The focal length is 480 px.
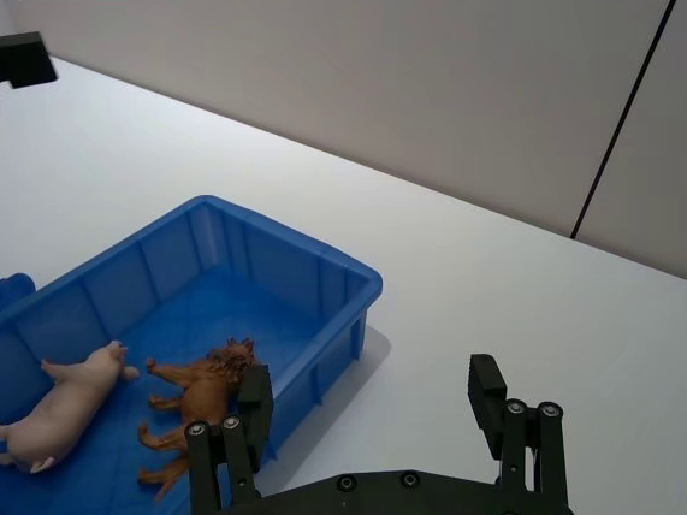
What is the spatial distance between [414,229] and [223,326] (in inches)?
8.39

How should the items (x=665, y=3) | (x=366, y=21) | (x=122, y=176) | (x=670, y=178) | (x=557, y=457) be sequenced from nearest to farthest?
(x=557, y=457)
(x=665, y=3)
(x=670, y=178)
(x=366, y=21)
(x=122, y=176)

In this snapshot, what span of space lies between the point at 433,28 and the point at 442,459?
37.6cm

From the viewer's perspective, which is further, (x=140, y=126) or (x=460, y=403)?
(x=140, y=126)

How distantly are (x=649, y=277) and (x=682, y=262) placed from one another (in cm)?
3.4

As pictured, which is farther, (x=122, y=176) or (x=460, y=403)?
(x=122, y=176)

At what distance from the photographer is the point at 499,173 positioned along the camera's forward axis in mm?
484

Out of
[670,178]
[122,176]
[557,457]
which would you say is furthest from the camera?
[122,176]

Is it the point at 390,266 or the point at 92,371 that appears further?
the point at 390,266

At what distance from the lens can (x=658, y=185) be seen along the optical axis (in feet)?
1.320

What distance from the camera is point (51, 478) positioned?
28.5cm

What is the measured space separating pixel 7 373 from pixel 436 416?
0.906 ft

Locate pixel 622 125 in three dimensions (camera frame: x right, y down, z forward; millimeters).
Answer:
(239, -113, 395)

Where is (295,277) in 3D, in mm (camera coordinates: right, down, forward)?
(-37, 15, 369)

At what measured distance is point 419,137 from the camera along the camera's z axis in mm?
516

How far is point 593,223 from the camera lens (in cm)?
45.3

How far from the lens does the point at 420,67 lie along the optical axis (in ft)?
1.549

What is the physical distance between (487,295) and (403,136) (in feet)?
0.701

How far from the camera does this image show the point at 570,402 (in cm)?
32.9

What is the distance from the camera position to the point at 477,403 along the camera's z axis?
0.531 ft

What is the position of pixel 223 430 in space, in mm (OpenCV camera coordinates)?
(-37, 53, 147)

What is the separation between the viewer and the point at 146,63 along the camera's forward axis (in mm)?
707

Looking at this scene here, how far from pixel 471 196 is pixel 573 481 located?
1.012 feet
